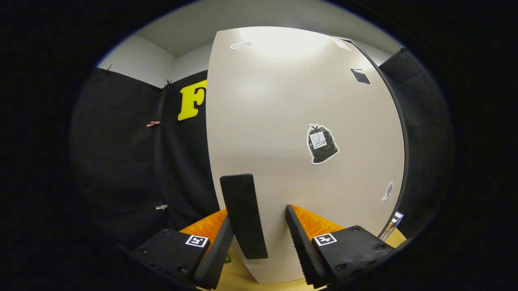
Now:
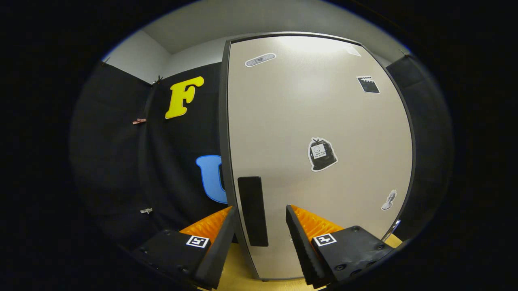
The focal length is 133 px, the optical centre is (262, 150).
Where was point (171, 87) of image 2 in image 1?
[181, 90]
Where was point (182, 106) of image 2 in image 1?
[193, 108]
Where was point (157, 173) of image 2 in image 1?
[172, 173]
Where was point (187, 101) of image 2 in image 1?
[198, 103]
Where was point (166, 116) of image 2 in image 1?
[179, 118]
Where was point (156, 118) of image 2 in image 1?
[168, 120]
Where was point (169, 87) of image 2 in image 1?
[179, 90]
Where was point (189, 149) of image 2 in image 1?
[202, 148]
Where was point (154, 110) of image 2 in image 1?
[166, 112]
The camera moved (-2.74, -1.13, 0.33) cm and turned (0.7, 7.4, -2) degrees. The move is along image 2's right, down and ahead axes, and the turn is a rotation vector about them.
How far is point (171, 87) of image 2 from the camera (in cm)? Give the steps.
In image 1: (181, 90)
Lens distortion: too large to triangulate
Depth ≈ 65.9 cm
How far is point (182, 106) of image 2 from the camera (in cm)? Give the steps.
In image 1: (193, 108)
Lens distortion: too large to triangulate
Depth ≈ 65.9 cm
